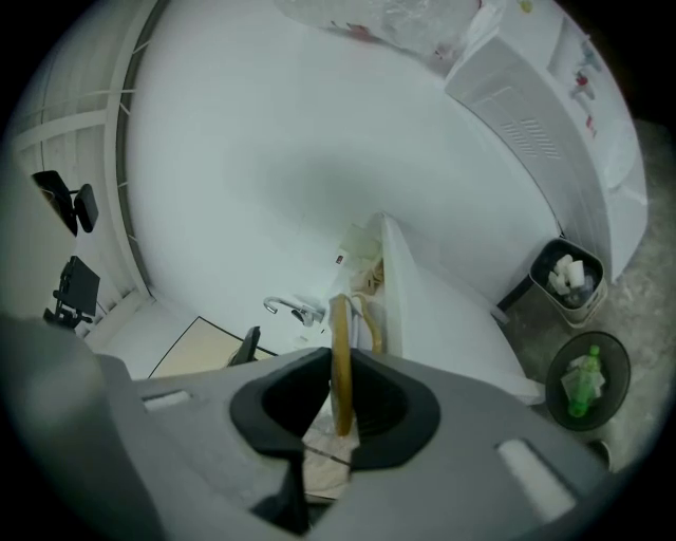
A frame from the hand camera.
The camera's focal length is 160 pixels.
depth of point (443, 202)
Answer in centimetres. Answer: 39 centimetres or so.
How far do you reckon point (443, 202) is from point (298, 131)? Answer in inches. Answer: roughly 18 inches
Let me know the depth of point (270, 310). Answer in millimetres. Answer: Looks like 549 millimetres.
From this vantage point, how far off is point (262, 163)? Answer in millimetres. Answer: The depth is 434 millimetres.
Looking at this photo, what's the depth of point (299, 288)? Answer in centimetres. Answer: The camera is 69 centimetres from point (299, 288).
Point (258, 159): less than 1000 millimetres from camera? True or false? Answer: true
